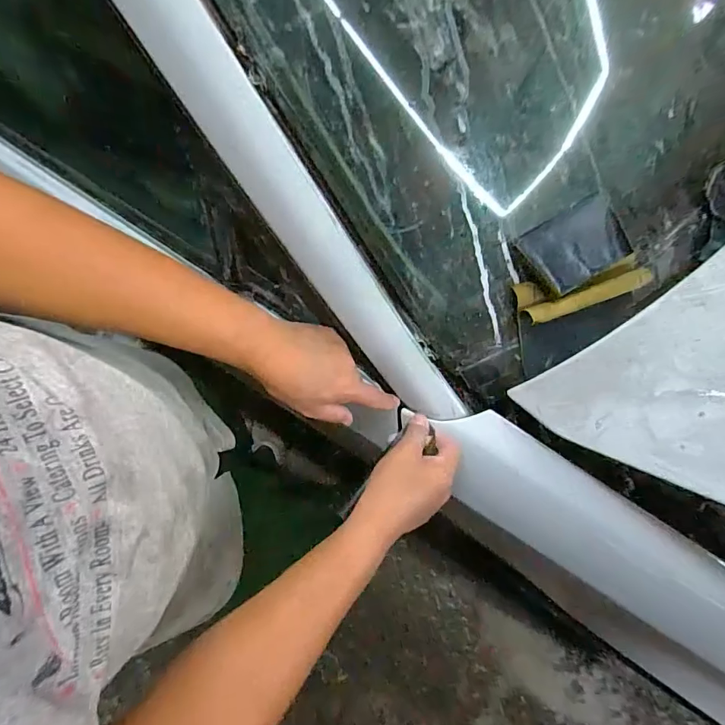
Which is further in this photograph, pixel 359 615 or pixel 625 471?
pixel 359 615

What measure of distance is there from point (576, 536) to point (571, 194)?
38.9 cm

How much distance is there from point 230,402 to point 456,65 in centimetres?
67.7

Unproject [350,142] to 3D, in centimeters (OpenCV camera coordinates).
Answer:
(-1.0, -18.5, 36.8)

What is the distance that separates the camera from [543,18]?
0.37 m

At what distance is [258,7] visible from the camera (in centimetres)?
32.2

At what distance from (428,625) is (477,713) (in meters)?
0.24

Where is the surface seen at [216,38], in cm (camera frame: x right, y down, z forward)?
(-10.5, -23.3, 31.5)

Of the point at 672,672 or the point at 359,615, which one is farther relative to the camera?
the point at 359,615

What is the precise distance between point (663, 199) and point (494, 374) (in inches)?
10.14

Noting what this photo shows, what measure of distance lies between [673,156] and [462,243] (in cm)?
25.2

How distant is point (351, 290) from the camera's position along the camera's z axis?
16.15 inches

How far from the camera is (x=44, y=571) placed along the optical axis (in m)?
0.25

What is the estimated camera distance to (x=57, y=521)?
0.26m

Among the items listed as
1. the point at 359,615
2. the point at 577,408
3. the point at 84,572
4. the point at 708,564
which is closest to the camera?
the point at 84,572

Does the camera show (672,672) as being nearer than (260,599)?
No

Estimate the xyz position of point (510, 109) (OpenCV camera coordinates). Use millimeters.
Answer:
(131, -225, 389)

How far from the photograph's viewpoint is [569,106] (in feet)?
1.32

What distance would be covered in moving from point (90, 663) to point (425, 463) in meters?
0.30

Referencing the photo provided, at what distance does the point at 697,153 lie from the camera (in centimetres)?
46.1

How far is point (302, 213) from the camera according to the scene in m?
0.38

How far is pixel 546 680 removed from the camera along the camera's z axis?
1.26 m

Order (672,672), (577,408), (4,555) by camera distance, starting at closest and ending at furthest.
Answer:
(4,555)
(577,408)
(672,672)
